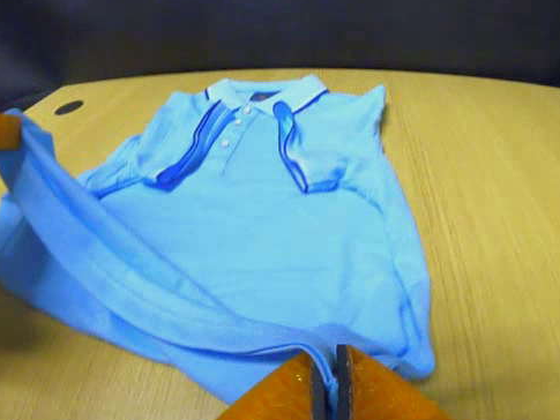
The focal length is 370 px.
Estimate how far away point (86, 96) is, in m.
0.503
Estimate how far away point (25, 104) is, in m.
0.526
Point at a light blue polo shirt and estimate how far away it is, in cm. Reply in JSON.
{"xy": [222, 253], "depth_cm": 24.0}
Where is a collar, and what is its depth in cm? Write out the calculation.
Location: (232, 91)
Edge pixels: (208, 98), (326, 92)
Span in pixels = √((326 - 208)² + (98 - 92)²) = 118 px
True span ≈ 14.9 cm
Distance = focal length × true span / span in pixels = 370 × 14.9 / 118 = 46.7 cm
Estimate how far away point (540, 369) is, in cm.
16.5
